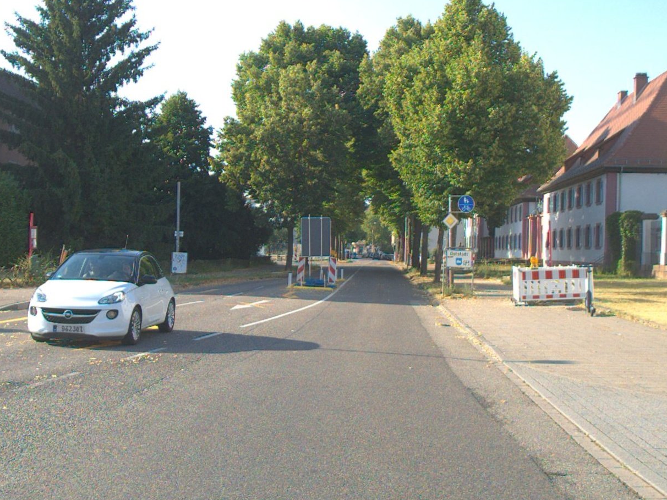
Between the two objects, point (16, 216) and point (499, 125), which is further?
point (16, 216)

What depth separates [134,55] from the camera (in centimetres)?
4270

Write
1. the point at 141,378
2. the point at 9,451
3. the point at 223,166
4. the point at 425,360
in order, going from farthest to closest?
the point at 223,166, the point at 425,360, the point at 141,378, the point at 9,451

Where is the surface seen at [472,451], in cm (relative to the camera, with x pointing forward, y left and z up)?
(741, -114, -158)

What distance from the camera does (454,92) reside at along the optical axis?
31907mm

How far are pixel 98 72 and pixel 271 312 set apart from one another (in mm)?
29859

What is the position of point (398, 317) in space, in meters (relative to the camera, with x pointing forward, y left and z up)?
(23.15, -1.66, -1.65)

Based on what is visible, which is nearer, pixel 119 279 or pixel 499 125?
pixel 119 279

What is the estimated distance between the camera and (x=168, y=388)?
9.72 meters

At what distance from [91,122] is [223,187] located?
2407cm

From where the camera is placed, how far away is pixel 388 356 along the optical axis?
13.7 metres

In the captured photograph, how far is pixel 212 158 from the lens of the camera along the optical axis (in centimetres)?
6830

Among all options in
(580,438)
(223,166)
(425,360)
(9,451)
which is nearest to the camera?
(9,451)

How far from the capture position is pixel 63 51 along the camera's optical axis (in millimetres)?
41739

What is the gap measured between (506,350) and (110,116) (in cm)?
3231

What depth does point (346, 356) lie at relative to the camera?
44.4 ft

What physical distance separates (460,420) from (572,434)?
1.05 m

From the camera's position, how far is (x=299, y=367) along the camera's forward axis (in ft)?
39.4

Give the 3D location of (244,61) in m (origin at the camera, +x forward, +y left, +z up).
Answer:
(67.82, 6.86, 13.79)

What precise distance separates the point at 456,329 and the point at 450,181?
1395 cm

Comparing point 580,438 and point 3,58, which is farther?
point 3,58

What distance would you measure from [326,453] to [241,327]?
36.2 feet

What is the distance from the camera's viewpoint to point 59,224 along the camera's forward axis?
1738 inches
